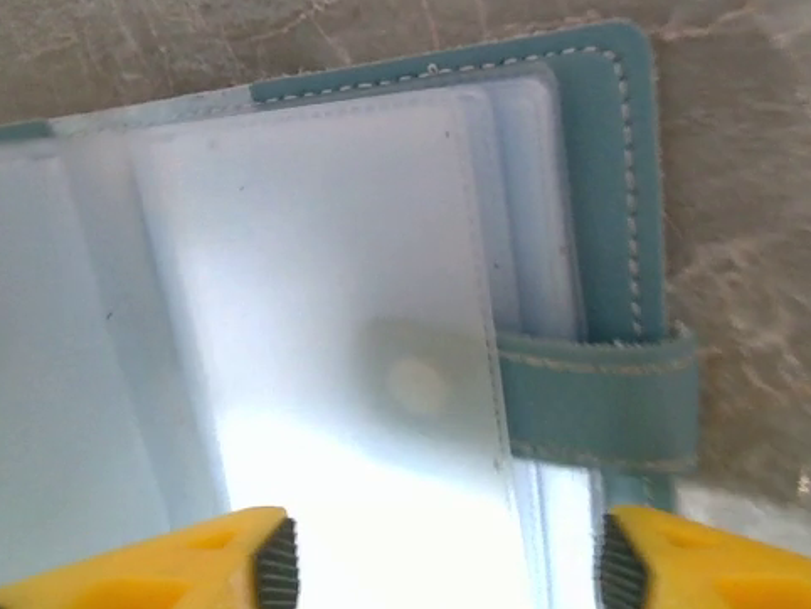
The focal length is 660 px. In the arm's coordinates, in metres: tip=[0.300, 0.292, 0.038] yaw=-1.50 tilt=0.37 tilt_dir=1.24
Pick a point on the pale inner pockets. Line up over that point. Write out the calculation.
Pale inner pockets: pixel (337, 325)
Going straight down, the gripper lands at: (470, 494)
Offset right in the image ≈ -0.021 m
Offset up in the image ≈ 0.026 m
Image right, in the arm's axes = (cos(yaw), sin(yaw)) = (cos(-1.50), sin(-1.50)) = (0.071, -0.997)
Image up, in the arm's axes = (-sin(yaw), cos(yaw)) = (0.997, 0.071)
Move = offset right × image right + offset up × image up = -0.021 × (0.071, -0.997) + 0.026 × (0.997, 0.071) = (0.024, 0.023) m
Target = tip + move = (0.300, 0.292) + (0.024, 0.023) = (0.324, 0.315) m
Length of the move = √(0.024² + 0.023²) = 0.033 m
Lined up already (within 0.02 m)? 0.033 ≥ 0.02, so no
